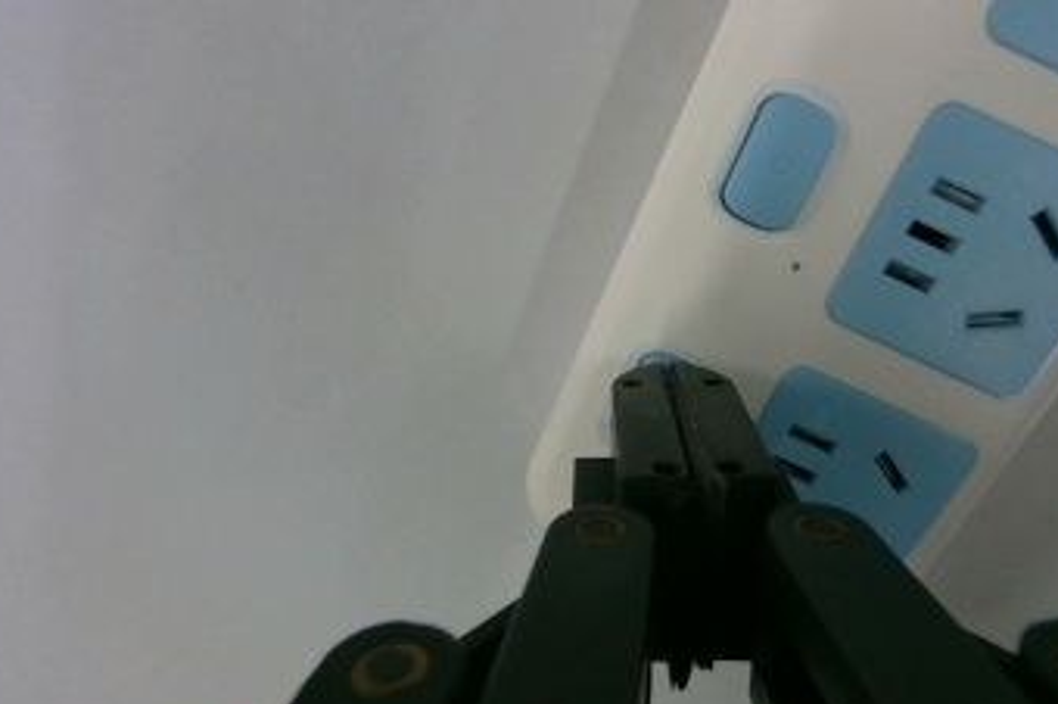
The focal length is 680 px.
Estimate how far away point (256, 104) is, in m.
0.135
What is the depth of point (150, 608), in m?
0.186
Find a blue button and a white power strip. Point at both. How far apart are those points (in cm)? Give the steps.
Blue button: at (785, 151), depth ≈ 9.6 cm
White power strip: at (963, 129), depth ≈ 9.2 cm
Gap in the image plane ≈ 2.4 cm
Depth gap = 9.6 − 9.2 = 0.4 cm
Total distance = √(gap in the image plane² + depth gap²) = √(2.4² + 0.4²) = 2.4 cm
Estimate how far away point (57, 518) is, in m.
0.179
